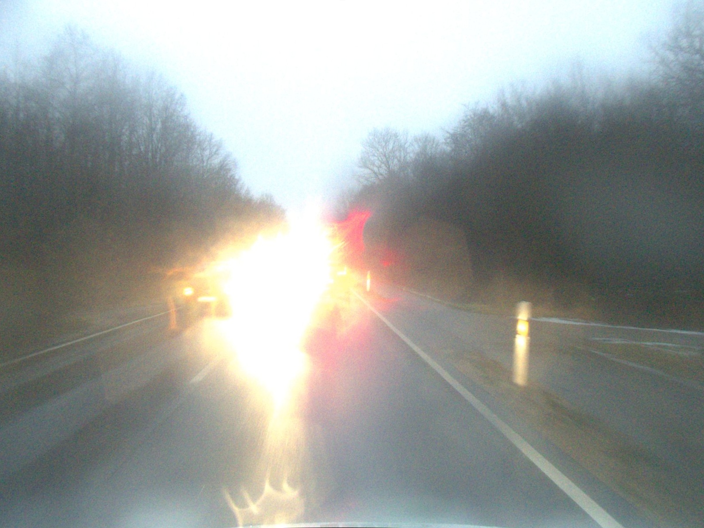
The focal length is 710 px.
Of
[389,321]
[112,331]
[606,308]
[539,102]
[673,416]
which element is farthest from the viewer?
[539,102]

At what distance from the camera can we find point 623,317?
2309cm

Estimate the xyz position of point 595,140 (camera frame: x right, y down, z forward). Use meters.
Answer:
(8.97, -4.33, 26.30)

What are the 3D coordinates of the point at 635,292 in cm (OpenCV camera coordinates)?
(1106, 105, 2798)

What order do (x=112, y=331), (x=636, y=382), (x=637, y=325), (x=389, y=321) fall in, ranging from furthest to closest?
(x=637, y=325) > (x=389, y=321) > (x=112, y=331) > (x=636, y=382)

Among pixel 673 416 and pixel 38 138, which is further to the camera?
pixel 38 138

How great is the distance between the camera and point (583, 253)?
29.5 m

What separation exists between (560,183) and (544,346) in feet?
74.6

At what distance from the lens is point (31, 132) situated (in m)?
36.2

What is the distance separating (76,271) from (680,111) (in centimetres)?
2826

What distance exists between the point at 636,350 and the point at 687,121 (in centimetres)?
1704

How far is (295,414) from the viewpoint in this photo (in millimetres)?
7222

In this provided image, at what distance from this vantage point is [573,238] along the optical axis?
29643 millimetres

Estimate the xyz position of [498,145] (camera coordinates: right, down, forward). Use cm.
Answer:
(641, -494, 3112)

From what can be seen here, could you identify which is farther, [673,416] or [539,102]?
[539,102]

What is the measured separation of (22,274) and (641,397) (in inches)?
1269

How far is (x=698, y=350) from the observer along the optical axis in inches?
647

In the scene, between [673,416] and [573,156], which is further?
[573,156]

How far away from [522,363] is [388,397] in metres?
2.25

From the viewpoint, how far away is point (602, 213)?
28549 millimetres

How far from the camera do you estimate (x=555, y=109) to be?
26.9 metres

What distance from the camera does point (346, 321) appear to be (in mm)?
24352

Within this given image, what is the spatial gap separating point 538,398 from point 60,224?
27630 mm
